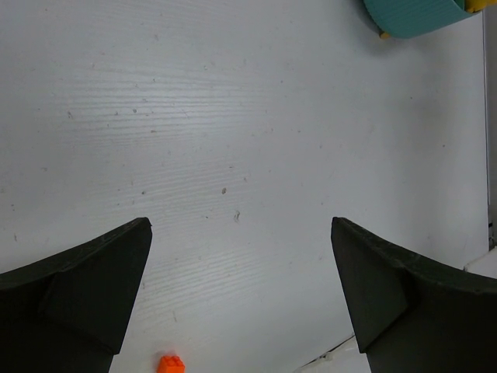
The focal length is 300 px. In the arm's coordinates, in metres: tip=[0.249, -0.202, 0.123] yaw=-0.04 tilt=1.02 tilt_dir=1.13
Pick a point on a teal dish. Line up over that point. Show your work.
Teal dish: pixel (402, 19)
Spot straight below the gripper: (168, 212)
Gap right in the image ≈ 0.249 m
Gap up in the image ≈ 0.209 m
Image right, in the arm's axes = (cos(yaw), sin(yaw)) = (cos(-0.04), sin(-0.04)) = (0.999, -0.040)
Image up, in the arm's axes = (-sin(yaw), cos(yaw)) = (0.040, 0.999)
Move = gap right × image right + gap up × image up = 0.249 × (0.999, -0.040) + 0.209 × (0.040, 0.999) = (0.257, 0.199) m
New position = tip + move = (0.249, -0.202) + (0.257, 0.199) = (0.506, -0.003) m
Length of the move = √(0.257² + 0.199²) = 0.325 m
Lined up before the move (within 0.02 m)? 0.325 ≥ 0.02, so no
